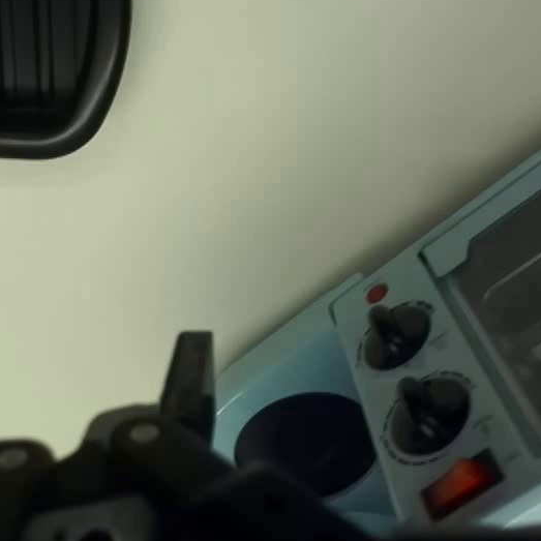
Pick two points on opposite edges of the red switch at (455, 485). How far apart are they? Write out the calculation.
Real size ≈ 2.8 cm
Endpoints: (426, 506), (490, 462)
Size in pixels = √((490 − 426)² + (506 − 462)²) = 78 px
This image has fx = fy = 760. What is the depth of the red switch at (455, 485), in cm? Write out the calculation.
Distance = focal length × real size / size in pixels = 760 × 2.8 / 78 = 27.3 cm
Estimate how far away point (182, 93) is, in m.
0.372
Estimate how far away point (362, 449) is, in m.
0.428
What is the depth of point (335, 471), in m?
0.430
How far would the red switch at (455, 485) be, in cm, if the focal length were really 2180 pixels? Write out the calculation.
Distance = focal length × real size / size in pixels = 2180 × 2.8 / 78 = 78.3 cm
